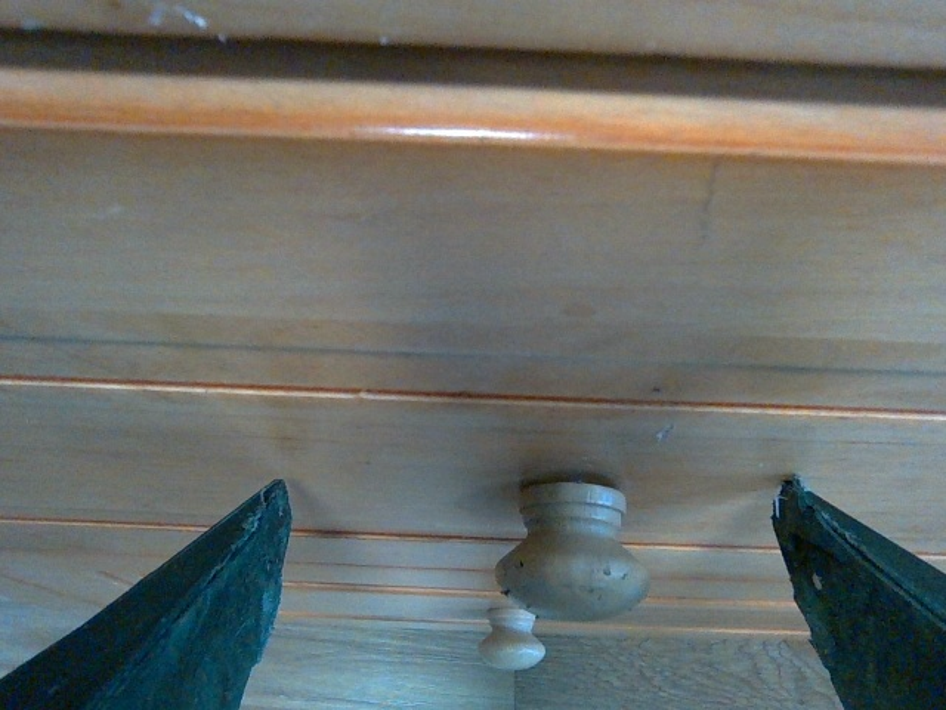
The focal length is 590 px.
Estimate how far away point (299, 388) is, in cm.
7.6
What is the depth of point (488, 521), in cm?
12.0
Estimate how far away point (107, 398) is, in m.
0.08
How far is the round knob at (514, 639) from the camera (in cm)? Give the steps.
True span ≈ 2.0 cm
Endpoints: (484, 639), (537, 639)
Span in the image = 537 − 484 = 53 px
Depth = focal length × true span / span in the image = 590 × 2.0 / 53 = 22.3 cm
